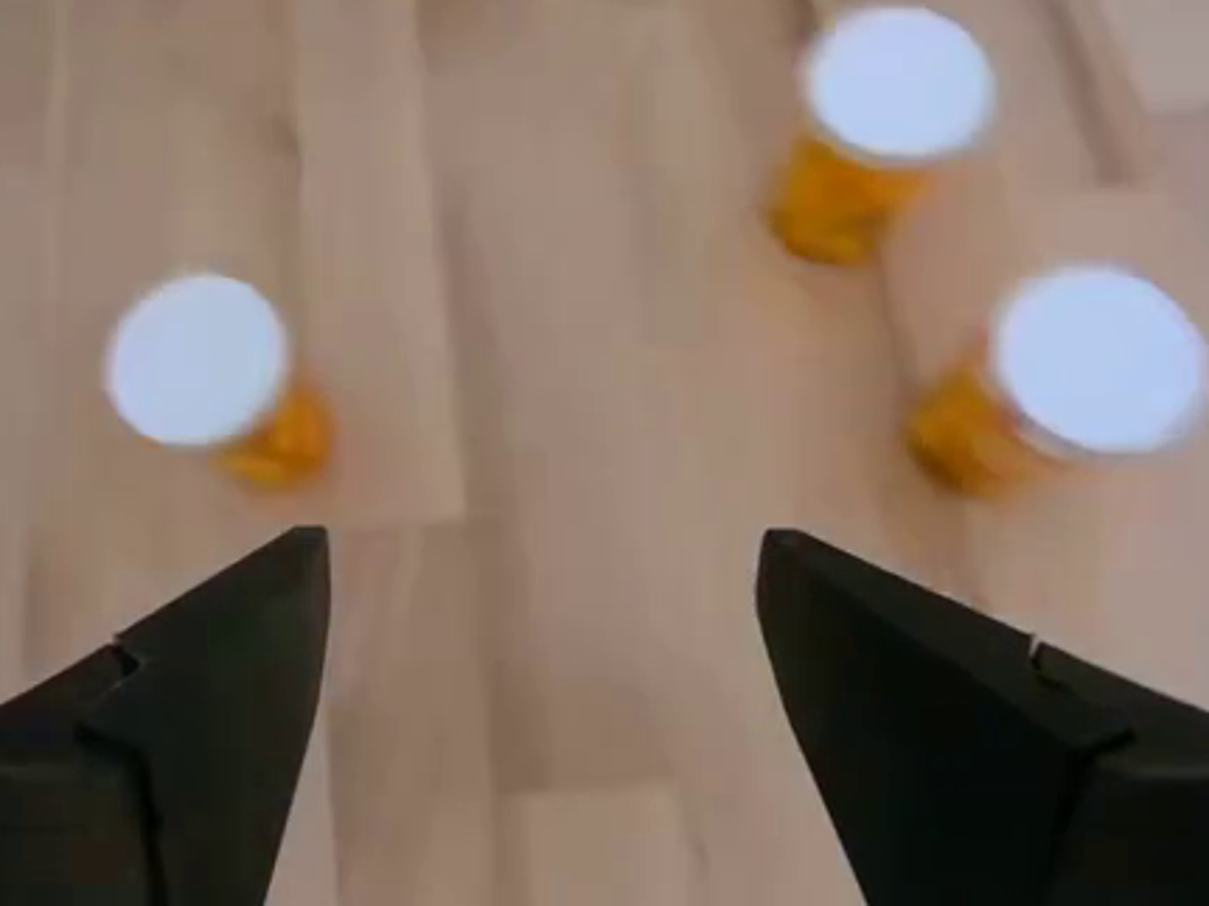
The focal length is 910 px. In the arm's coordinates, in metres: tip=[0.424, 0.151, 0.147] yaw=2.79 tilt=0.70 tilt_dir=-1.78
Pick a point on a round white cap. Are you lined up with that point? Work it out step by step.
Round white cap: pixel (899, 74)
Spot straight below the gripper: (575, 654)
Gap right in the picture ≈ 0.086 m
Gap up in the picture ≈ 0.136 m
Picture right, in the arm's axes = (cos(yaw), sin(yaw)) = (cos(2.79), sin(2.79)) = (-0.939, 0.344)
Picture up, in the arm's axes = (-sin(yaw), cos(yaw)) = (-0.344, -0.939)
Move = gap right × picture right + gap up × picture up = 0.086 × (-0.939, 0.344) + 0.136 × (-0.344, -0.939) = (-0.128, -0.098) m
New position = tip + move = (0.424, 0.151) + (-0.128, -0.098) = (0.296, 0.053) m
Length of the move = √((-0.128)² + (-0.098)²) = 0.161 m
Lined up (within 0.02 m)? 0.161 ≥ 0.02, so no
